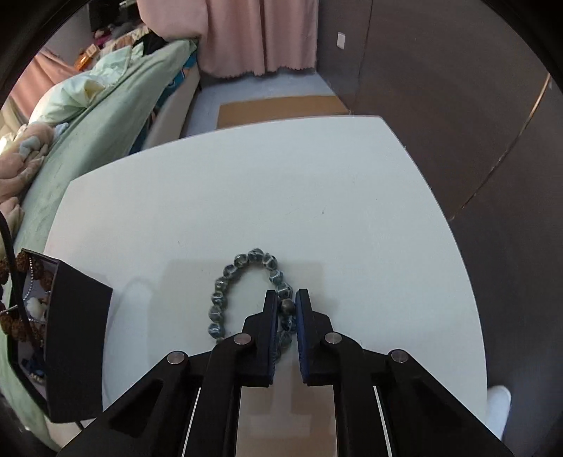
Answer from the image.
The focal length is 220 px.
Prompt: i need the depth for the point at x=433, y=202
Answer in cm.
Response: 15.1

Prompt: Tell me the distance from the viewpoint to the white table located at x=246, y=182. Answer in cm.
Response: 16.6

